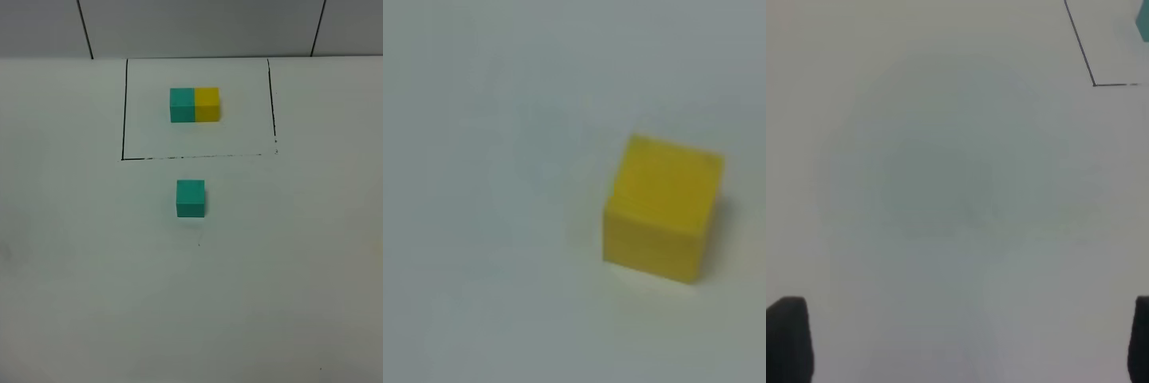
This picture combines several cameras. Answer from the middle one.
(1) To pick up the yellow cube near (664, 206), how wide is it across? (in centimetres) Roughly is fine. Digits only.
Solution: 4
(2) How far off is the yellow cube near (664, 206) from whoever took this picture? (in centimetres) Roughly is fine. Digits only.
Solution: 37
